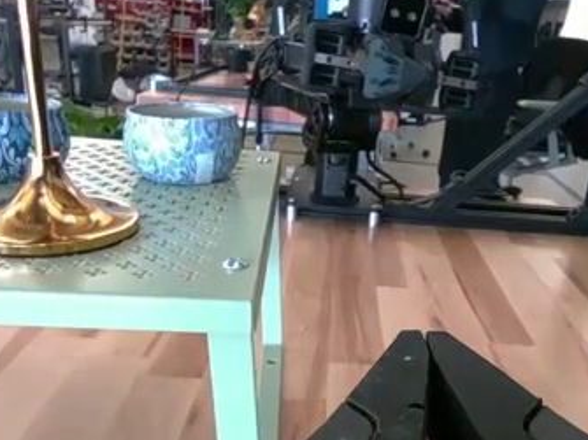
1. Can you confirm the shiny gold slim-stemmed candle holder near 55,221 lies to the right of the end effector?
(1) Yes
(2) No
2
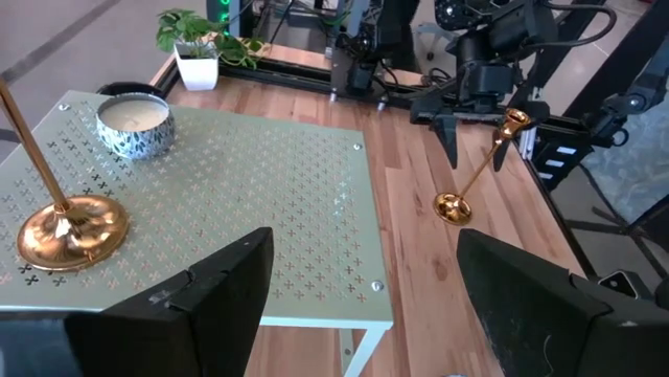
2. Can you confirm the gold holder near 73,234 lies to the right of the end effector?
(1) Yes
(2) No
2
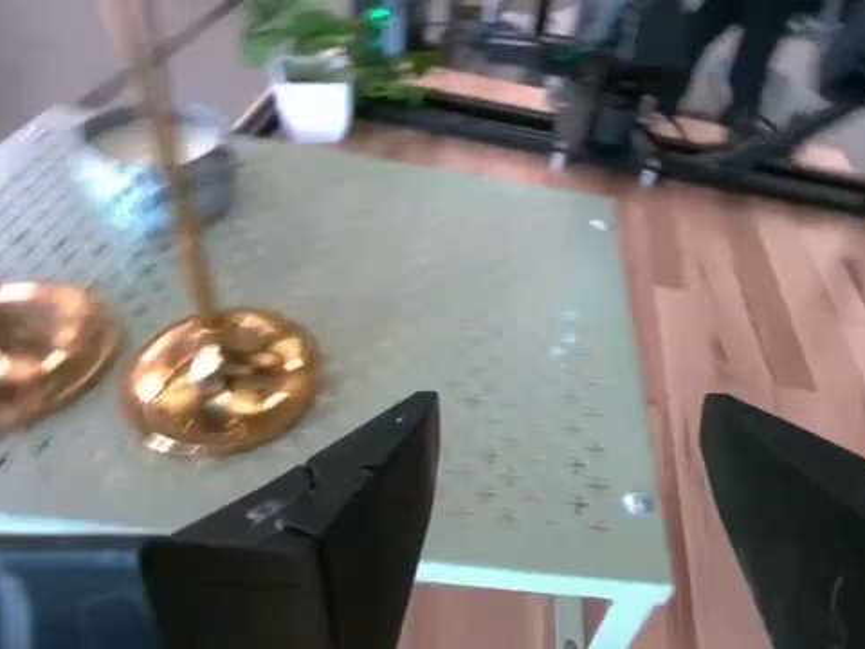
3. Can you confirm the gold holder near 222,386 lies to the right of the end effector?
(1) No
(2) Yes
1
